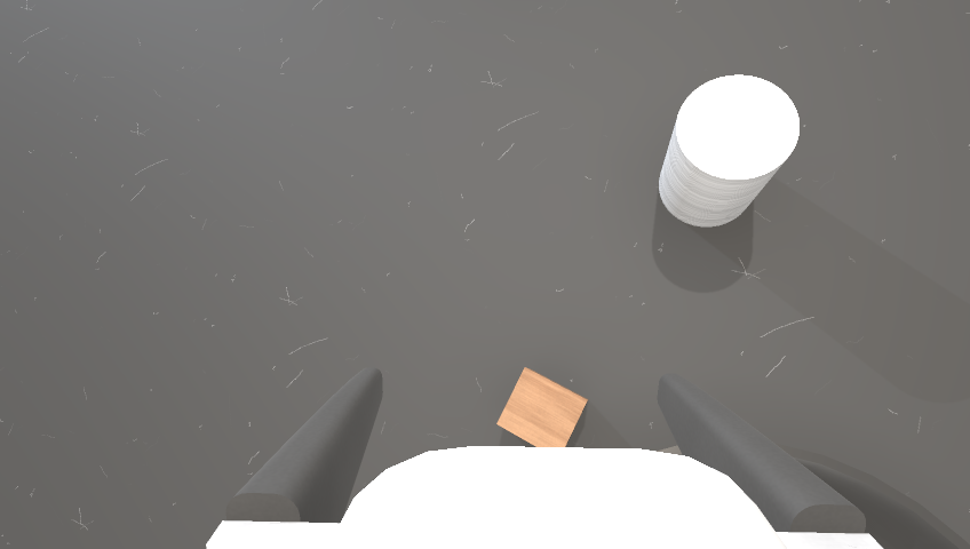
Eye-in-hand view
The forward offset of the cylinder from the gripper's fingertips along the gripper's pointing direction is 5.2 centimetres.
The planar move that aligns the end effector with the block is 1.2 centimetres right and 3.8 centimetres down.
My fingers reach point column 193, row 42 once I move 19.2 centimetres left, 12.4 centimetres up and 20.7 centimetres forward.
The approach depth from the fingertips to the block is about 5.0 centimetres.
